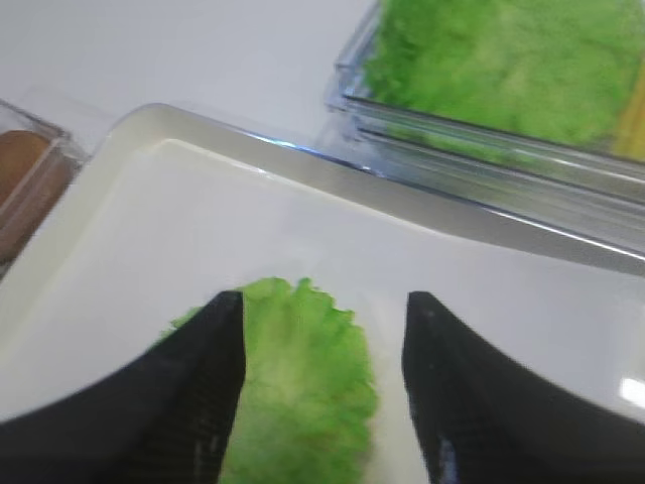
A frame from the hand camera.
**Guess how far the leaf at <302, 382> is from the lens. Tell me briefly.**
Roughly 20.9cm.

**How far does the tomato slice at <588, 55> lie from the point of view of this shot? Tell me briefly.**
The camera can't see the tomato slice from here.

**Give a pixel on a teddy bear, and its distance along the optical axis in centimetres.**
The camera can't see the teddy bear from here.

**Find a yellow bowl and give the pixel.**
I'd need a view that shows the yellow bowl, and this one doesn't.

